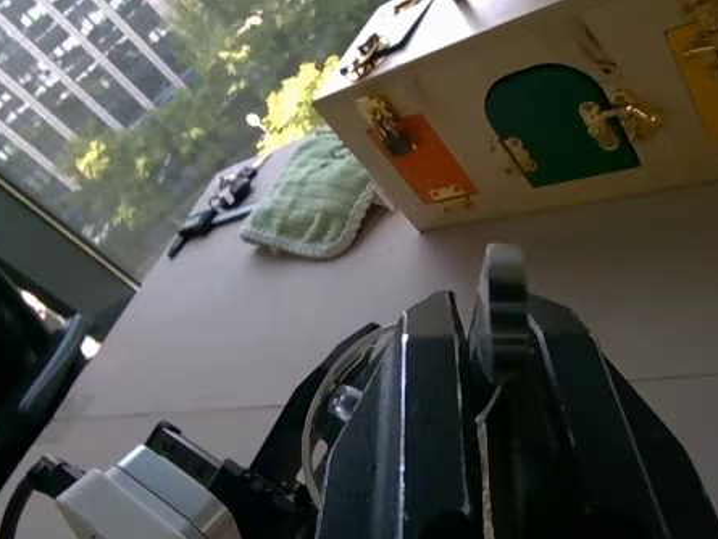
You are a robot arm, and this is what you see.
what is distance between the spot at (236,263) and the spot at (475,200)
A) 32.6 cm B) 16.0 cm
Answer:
A
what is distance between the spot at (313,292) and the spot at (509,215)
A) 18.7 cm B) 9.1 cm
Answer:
A
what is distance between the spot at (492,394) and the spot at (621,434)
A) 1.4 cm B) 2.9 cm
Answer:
A
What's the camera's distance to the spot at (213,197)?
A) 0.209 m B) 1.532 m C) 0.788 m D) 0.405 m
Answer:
C
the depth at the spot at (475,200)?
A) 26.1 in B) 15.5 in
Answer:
B
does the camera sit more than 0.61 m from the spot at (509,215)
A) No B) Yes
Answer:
A
